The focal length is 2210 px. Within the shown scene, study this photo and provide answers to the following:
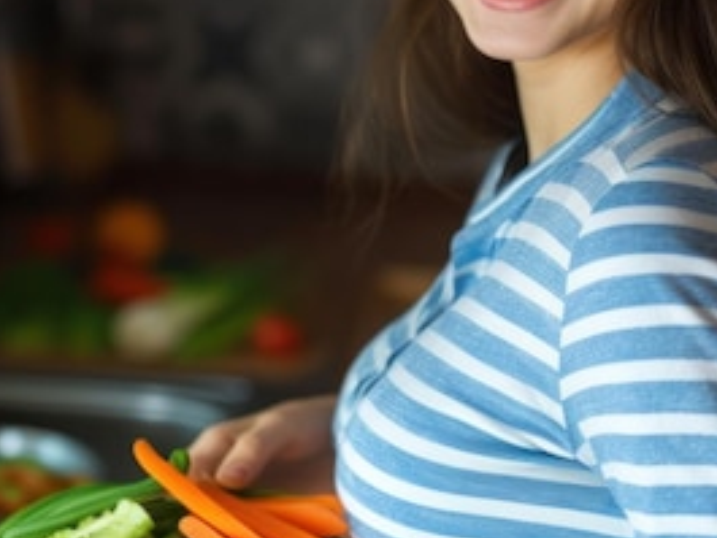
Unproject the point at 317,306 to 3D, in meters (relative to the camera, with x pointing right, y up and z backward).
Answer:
(-0.05, -0.05, -2.84)

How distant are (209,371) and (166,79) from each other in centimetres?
114

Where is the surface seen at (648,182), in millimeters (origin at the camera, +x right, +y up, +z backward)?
(159, 48, -1222)

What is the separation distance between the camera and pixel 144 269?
295 cm

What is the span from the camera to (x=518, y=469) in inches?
51.0

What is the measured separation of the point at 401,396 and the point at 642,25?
0.27 metres

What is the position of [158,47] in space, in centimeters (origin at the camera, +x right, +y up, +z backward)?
(-33, 36, -359)

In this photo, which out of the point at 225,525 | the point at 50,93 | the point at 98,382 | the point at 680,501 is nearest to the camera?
the point at 680,501

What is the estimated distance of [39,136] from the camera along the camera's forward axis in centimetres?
335

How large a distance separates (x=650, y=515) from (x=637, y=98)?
0.27m

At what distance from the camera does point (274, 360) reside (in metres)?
2.61

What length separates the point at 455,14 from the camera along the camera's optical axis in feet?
5.20

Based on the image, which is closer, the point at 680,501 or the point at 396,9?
the point at 680,501

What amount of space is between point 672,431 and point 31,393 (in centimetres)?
146

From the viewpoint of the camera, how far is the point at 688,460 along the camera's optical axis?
116 centimetres

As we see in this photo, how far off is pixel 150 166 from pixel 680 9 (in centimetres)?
237

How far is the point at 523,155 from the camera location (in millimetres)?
1590

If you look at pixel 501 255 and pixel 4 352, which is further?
pixel 4 352

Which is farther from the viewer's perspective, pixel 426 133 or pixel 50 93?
pixel 50 93

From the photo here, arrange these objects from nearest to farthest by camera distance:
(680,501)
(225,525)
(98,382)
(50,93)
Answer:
1. (680,501)
2. (225,525)
3. (98,382)
4. (50,93)

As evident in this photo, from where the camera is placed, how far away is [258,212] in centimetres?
346

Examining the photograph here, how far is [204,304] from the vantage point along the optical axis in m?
2.70

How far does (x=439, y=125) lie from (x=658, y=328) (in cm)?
49
